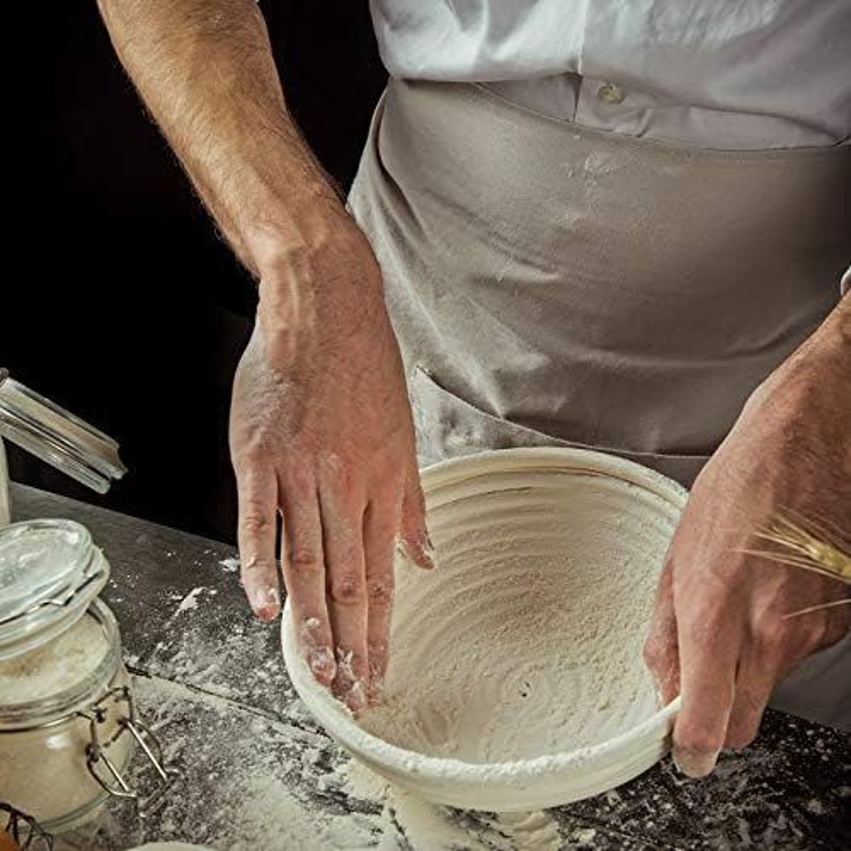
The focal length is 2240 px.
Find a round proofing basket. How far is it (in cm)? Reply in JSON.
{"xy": [521, 492], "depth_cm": 122.2}
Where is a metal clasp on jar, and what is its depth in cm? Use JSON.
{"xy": [142, 739], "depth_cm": 116.6}
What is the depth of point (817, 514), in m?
1.091
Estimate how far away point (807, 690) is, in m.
1.379
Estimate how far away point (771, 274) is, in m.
1.259
